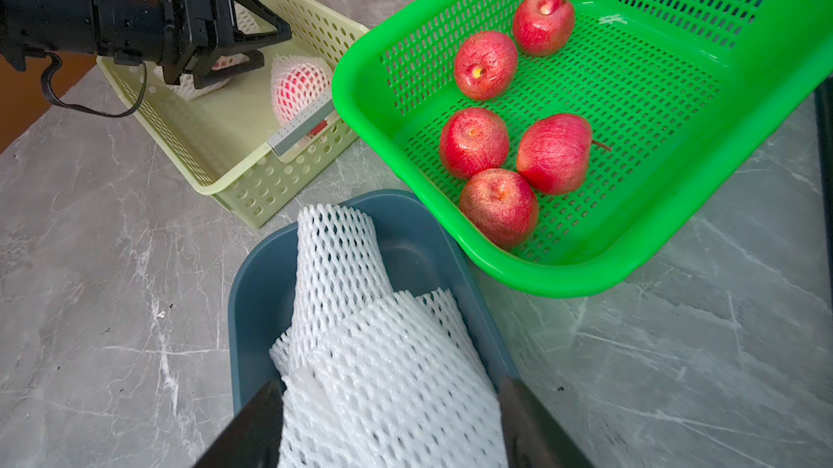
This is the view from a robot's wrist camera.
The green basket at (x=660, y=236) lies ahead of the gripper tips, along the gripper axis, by 10.0 cm.
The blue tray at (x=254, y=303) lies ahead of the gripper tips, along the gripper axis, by 14.1 cm.
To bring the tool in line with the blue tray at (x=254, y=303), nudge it left.
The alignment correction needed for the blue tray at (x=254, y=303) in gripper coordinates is 10.5 cm to the left and 9.7 cm down.
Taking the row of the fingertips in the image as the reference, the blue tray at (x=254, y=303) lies above it.
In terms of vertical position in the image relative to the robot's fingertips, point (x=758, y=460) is further down.
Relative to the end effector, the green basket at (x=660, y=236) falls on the right.
